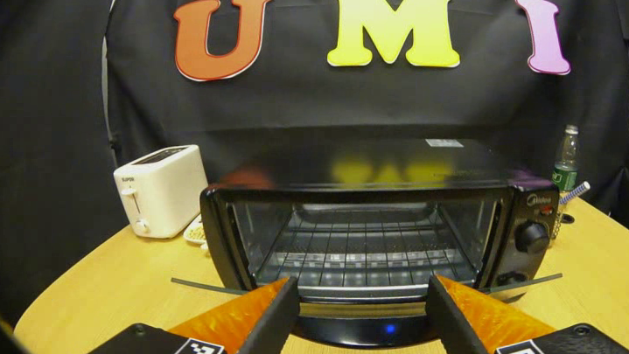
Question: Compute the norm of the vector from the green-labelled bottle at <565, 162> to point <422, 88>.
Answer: The distance is about 38.1 cm.

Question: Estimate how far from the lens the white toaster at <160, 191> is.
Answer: The white toaster at <160, 191> sits about 44.4 cm away.

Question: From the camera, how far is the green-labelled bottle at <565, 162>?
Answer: Its depth is about 38.6 cm.

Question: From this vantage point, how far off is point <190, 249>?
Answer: Somewhere near 43.6 cm.

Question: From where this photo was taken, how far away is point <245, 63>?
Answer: Its depth is about 63.3 cm.

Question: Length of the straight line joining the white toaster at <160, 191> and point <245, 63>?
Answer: Close to 40.5 cm.

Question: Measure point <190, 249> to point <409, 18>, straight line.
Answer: I'd say 73.4 cm.

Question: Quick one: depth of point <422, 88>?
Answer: Looks like 59.5 cm.

